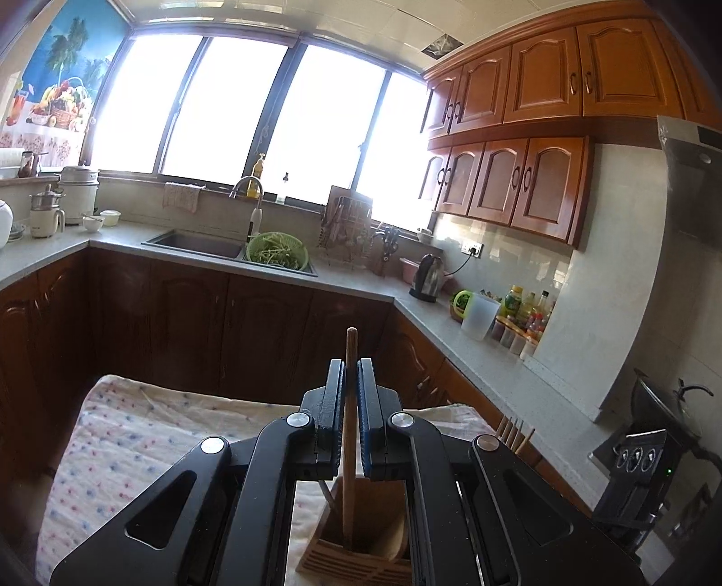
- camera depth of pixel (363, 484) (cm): 20.0
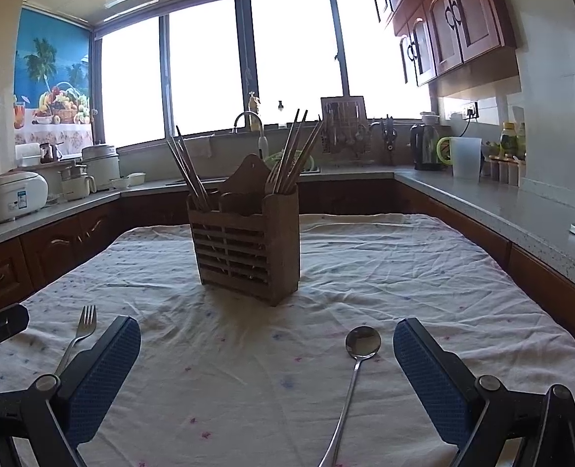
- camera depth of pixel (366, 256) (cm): 51.4
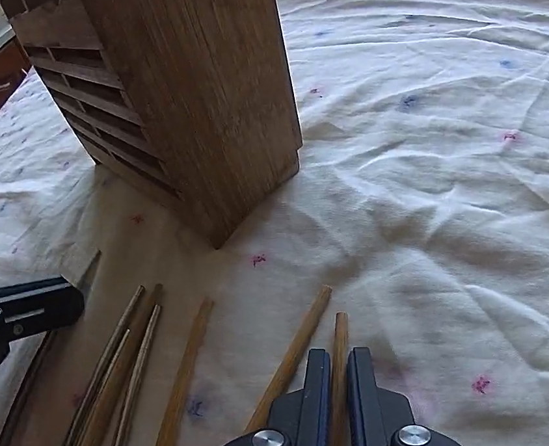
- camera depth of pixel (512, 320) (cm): 11.4
